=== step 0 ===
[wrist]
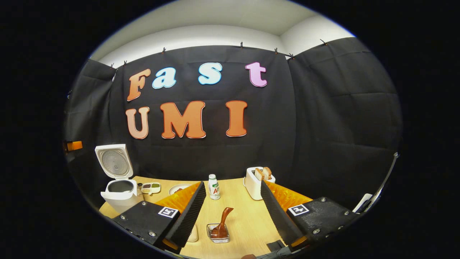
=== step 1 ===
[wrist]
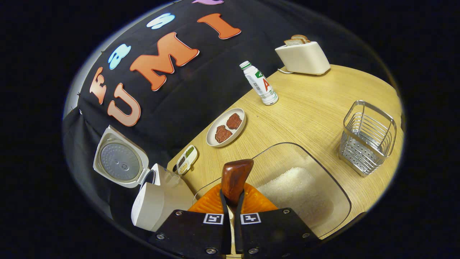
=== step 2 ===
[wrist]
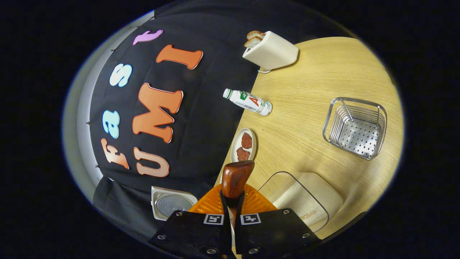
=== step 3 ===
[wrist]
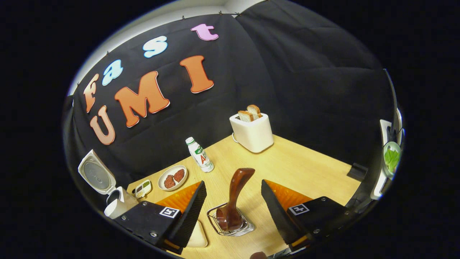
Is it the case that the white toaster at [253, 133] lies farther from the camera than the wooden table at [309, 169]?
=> Yes
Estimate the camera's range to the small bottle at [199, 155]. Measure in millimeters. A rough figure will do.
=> 457 mm
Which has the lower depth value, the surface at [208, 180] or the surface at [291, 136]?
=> The surface at [208, 180]
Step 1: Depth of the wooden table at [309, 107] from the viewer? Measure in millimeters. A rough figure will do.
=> 266 mm
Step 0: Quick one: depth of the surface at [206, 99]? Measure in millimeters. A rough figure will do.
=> 824 mm
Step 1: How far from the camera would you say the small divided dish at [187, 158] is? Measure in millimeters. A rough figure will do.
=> 519 mm
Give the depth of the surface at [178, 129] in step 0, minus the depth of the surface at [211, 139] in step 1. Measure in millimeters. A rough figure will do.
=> 334 mm
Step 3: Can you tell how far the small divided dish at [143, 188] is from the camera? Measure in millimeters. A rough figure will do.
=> 471 mm
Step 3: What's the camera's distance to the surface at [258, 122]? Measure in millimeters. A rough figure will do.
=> 431 mm
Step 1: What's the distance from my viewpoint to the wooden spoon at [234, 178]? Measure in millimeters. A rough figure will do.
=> 89 mm
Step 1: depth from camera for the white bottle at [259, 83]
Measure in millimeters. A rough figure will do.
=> 331 mm
